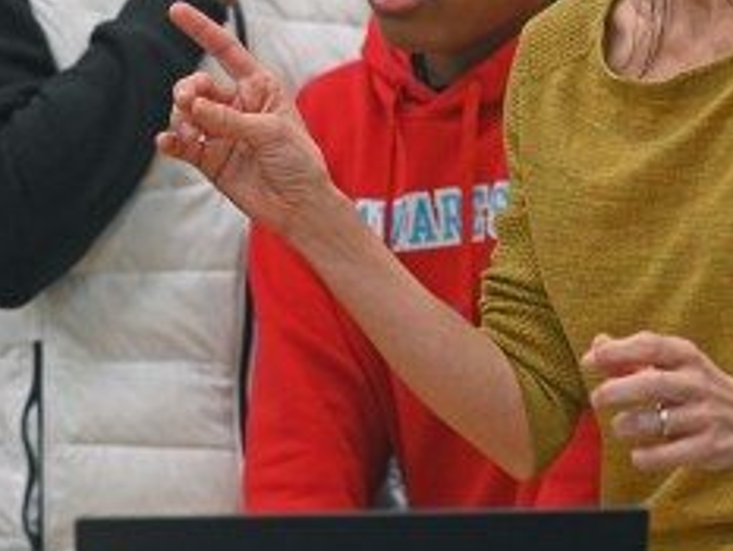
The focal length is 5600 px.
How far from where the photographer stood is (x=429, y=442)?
4.43m

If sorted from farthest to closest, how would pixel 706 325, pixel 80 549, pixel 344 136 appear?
pixel 344 136 > pixel 706 325 > pixel 80 549

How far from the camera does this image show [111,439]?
4.75 m

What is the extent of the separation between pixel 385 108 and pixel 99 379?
1.25 ft

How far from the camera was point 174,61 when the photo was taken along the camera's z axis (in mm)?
4685

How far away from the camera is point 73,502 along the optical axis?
4.75 metres

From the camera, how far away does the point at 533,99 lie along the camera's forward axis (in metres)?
4.15

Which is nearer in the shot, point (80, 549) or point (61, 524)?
point (80, 549)

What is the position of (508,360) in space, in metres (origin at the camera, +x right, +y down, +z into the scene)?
(0.10, 0.06, 4.06)

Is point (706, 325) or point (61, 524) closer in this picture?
point (706, 325)

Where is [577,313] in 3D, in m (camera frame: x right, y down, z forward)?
(0.15, 0.03, 4.00)

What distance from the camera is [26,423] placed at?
15.7 feet

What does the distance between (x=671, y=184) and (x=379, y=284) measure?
23 cm

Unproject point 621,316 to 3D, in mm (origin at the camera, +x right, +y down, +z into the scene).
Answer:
(179, 29, 3943)

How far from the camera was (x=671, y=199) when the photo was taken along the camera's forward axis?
390 centimetres

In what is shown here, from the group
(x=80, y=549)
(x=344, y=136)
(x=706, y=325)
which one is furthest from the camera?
(x=344, y=136)

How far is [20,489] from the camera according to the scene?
478 centimetres

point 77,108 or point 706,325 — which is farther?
point 77,108

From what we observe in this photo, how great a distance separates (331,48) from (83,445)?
0.49m

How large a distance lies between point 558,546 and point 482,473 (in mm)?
1000

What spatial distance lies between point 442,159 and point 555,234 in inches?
19.2

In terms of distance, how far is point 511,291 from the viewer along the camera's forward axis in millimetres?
4109

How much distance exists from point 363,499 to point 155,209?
430mm
